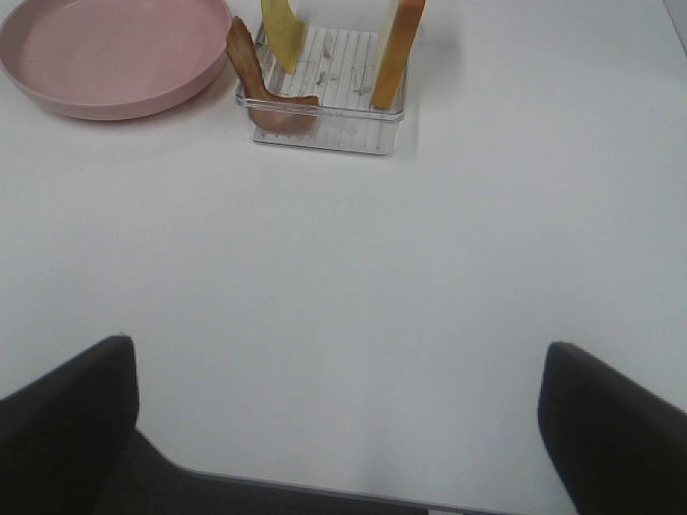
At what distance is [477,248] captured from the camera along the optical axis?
39.6cm

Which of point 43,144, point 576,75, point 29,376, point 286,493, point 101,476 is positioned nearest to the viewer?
point 101,476

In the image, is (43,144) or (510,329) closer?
(510,329)

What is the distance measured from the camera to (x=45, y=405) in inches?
3.35

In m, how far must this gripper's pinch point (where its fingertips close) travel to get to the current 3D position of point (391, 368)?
0.229

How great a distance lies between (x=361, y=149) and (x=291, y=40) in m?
0.147

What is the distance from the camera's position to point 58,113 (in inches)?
17.55

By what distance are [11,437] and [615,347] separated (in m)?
0.360

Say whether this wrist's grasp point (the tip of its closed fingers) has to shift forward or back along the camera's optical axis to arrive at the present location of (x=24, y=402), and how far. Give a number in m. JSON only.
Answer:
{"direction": "back", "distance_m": 0.035}

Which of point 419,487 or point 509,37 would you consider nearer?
point 419,487

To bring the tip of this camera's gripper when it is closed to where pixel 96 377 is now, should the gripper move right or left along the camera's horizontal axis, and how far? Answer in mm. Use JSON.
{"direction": "left", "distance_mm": 46}

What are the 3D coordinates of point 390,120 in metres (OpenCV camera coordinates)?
(0.035, -0.089, 0.405)

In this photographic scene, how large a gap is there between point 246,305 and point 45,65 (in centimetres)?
30.7

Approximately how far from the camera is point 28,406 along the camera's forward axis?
84 mm

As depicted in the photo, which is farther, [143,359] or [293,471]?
[143,359]

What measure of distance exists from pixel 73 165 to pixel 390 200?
253 mm

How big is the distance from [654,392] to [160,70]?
46.4 cm

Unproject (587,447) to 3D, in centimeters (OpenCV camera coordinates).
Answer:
(4.6, 4.0, 10.2)

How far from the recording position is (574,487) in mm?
107

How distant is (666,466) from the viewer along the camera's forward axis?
81mm

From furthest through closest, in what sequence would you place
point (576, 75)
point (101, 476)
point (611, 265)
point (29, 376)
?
point (576, 75) → point (611, 265) → point (29, 376) → point (101, 476)

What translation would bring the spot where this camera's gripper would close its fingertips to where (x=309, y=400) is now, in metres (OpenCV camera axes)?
(-0.021, 0.068, 0.209)

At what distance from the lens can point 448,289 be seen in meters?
0.376

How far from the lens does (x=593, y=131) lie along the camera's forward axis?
1.542 feet

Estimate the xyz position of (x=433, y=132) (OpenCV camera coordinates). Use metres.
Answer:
(0.077, -0.092, 0.465)

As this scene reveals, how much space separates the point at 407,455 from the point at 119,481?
0.531ft

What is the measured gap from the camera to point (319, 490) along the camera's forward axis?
0.301m
